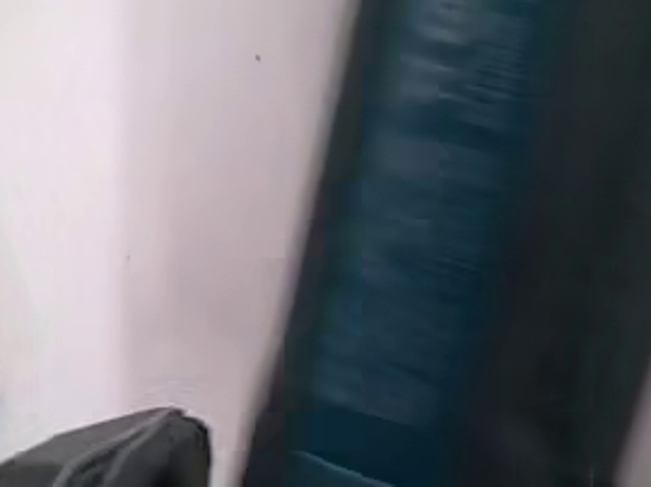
**Question:** From the camera, how far is the spot at pixel [365, 201], in cm? Digits only.
**Answer:** 7.7

**Question:** How far apart are the spot at pixel [594, 138] and the spot at pixel [102, 165] in real space, point to point, in cm? Digits only.
**Answer:** 7.5

**Question:** Guess how far the spot at pixel [577, 411] is from the lens. Use cm. Digits only.
**Answer:** 7.5

